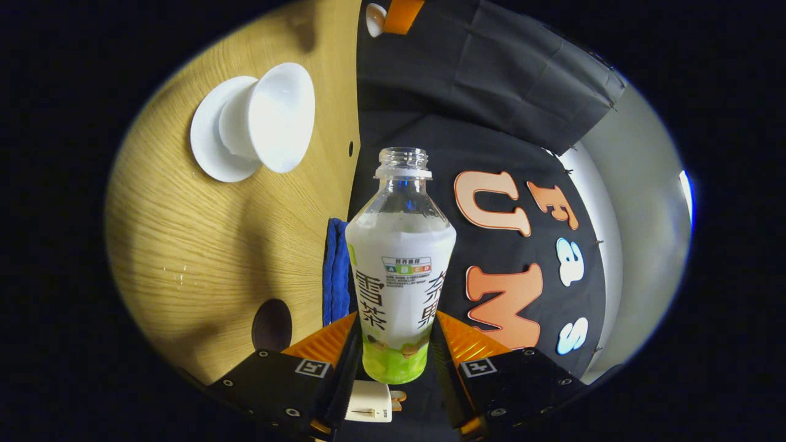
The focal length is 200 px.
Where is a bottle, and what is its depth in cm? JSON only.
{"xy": [400, 231], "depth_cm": 7.5}
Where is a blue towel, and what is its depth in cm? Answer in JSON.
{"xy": [336, 253], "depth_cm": 40.5}
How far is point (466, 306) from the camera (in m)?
0.470
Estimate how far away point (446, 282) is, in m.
0.499
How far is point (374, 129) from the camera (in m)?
0.737
